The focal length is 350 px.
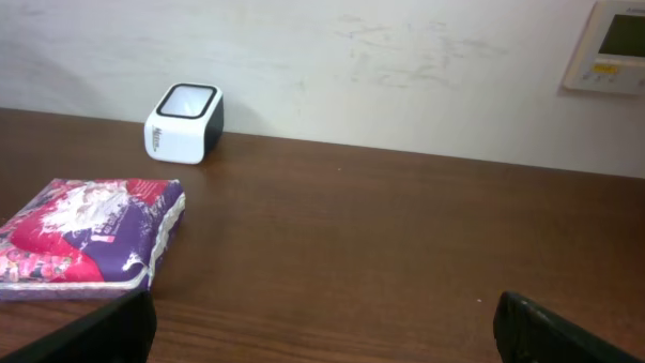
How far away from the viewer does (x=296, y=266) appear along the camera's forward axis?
0.350 m

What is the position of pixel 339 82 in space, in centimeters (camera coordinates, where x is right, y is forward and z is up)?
(2.9, 58.0, 16.5)

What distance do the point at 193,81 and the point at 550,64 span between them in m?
0.585

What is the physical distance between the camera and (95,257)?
268 mm

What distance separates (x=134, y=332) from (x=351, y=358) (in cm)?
21.8

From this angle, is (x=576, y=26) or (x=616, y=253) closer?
(x=616, y=253)

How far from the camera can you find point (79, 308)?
0.930 feet

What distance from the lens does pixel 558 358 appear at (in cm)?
7.0

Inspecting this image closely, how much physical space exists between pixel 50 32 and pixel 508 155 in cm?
82.0

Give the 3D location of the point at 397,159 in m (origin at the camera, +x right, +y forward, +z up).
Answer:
(0.129, 0.598, 0.039)

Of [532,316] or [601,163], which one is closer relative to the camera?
[532,316]

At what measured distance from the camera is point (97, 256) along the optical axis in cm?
26.9

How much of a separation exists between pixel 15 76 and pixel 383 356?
30.64 inches

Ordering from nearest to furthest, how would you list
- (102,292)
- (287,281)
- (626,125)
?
1. (102,292)
2. (287,281)
3. (626,125)

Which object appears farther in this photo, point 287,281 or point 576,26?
point 576,26

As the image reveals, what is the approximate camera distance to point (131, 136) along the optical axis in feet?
1.936

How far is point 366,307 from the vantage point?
311mm

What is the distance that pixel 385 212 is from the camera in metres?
0.449

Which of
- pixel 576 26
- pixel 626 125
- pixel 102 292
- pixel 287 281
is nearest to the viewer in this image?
pixel 102 292

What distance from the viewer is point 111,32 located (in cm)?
57.4

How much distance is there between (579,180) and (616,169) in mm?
93

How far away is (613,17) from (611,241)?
0.325 metres

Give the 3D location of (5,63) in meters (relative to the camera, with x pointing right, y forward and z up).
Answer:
(-0.568, 0.618, 0.211)
